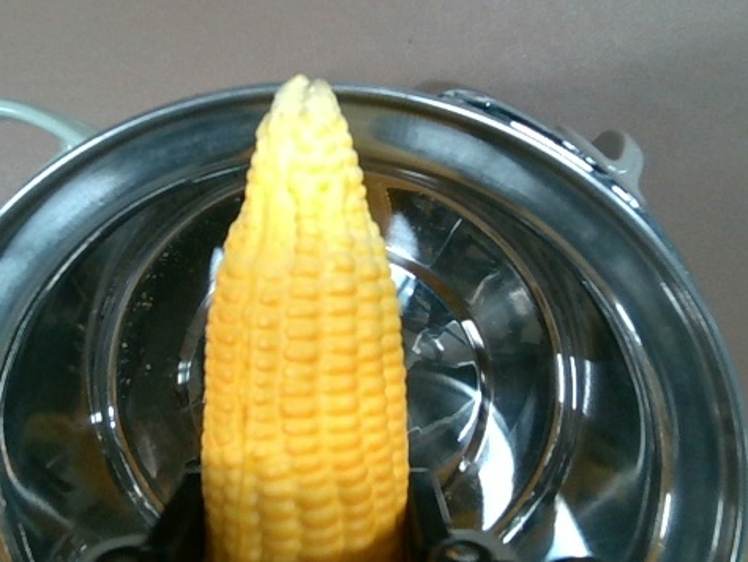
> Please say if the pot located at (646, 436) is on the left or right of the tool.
Right!
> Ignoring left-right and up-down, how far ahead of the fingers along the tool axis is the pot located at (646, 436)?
0.011 meters ahead.
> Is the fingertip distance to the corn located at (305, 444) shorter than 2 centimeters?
nope
